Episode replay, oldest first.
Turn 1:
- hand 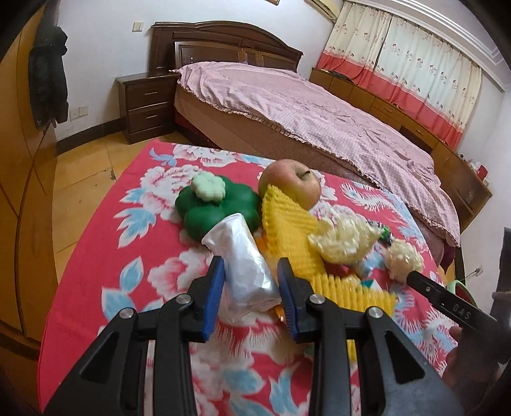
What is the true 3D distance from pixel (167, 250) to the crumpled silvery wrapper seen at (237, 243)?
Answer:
9.6 centimetres.
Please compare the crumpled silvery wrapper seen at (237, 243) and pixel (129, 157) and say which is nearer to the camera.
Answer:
The crumpled silvery wrapper seen at (237, 243).
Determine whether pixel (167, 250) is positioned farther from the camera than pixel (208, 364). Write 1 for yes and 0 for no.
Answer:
1
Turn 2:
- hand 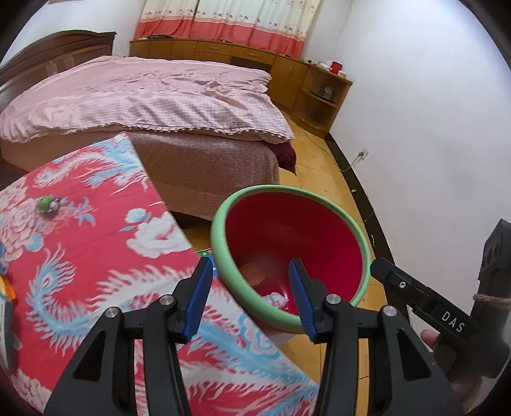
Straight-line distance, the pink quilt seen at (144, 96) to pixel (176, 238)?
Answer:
67.0 centimetres.
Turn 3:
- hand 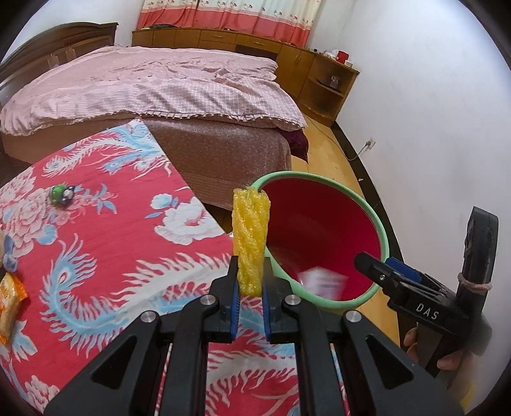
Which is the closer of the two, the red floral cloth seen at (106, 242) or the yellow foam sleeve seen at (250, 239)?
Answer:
The yellow foam sleeve.
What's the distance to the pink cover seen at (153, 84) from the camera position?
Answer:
54.5 centimetres.
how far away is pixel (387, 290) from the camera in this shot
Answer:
11.6 centimetres.
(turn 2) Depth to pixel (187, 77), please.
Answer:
92.6 centimetres.
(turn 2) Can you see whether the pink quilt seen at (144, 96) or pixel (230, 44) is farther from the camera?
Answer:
Pixel (230, 44).
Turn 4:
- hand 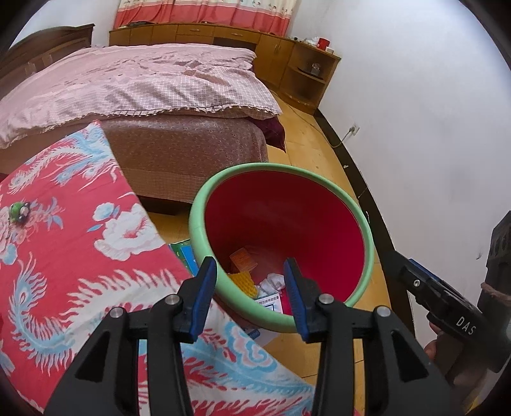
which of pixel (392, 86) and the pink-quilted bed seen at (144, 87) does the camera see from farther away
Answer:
Pixel (392, 86).
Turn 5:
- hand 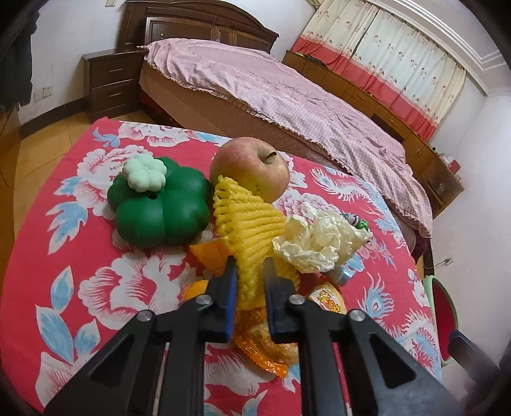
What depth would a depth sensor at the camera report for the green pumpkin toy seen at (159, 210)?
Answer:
13.4 centimetres.
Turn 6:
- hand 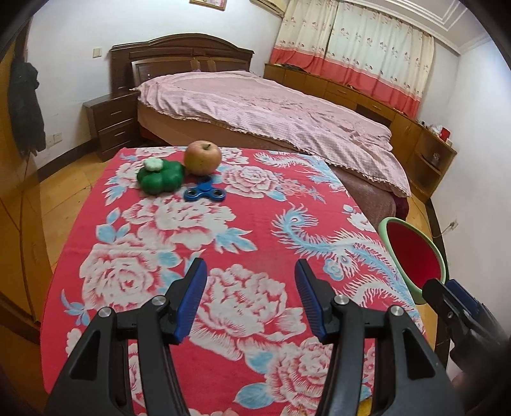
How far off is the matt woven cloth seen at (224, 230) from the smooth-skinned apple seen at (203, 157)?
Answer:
14.0 centimetres.
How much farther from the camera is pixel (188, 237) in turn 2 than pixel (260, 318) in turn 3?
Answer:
64.3 centimetres.
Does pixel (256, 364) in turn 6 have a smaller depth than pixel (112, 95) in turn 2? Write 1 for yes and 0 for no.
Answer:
1
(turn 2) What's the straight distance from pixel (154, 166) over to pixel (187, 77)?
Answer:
74.8 centimetres.
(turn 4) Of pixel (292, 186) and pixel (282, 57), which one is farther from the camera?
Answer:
Pixel (282, 57).
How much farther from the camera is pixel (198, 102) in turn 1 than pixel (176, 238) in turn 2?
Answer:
86.3 centimetres.
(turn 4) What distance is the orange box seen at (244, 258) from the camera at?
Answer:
41.0 centimetres.
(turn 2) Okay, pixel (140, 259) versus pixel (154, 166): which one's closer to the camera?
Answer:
Pixel (140, 259).
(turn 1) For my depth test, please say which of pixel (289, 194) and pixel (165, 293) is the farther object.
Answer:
Pixel (289, 194).
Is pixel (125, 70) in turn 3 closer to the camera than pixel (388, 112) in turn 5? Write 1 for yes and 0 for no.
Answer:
1
